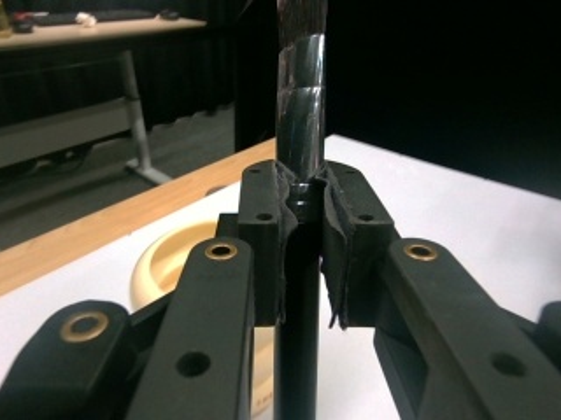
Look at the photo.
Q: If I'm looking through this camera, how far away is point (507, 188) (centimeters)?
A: 53.2
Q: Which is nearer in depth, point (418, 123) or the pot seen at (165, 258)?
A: pot seen at (165, 258)
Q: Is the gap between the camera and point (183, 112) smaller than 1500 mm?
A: No
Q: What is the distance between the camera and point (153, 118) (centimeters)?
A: 237.5
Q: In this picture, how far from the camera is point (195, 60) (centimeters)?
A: 248.6
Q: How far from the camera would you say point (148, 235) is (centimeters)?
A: 41.2
